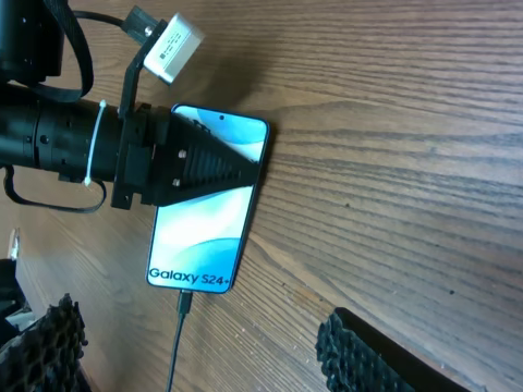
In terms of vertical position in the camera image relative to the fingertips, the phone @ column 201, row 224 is further up.
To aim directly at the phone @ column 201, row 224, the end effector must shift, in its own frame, down.
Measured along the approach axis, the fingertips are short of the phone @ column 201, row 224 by 19 centimetres.
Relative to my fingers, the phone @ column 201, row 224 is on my left.
